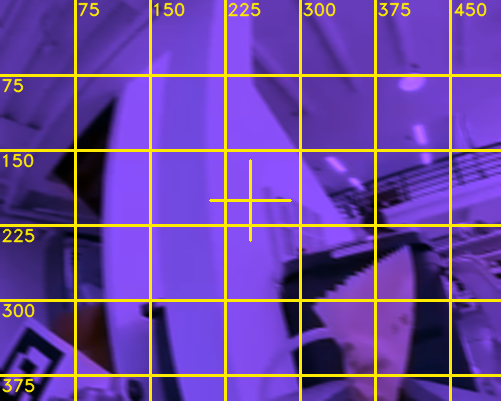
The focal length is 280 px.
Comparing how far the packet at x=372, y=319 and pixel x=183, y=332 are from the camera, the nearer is the packet at x=372, y=319.
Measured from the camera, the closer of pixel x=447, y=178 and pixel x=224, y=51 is pixel x=224, y=51.
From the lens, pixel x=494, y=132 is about 4.34m away.
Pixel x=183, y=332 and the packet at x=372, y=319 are 0.72m apart.
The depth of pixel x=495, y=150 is 4.22m.
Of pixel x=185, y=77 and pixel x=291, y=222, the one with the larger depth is pixel x=291, y=222.
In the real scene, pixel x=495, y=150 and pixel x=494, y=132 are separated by 0.46m, point to point.
